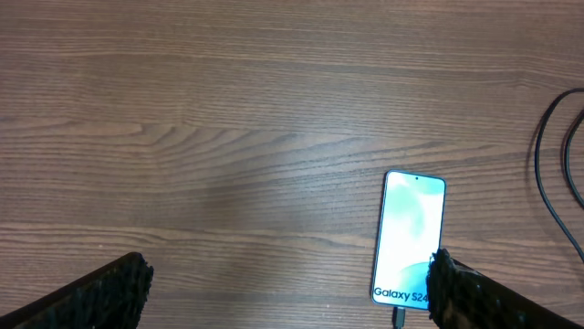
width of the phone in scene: 7.5 cm
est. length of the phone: 15.6 cm
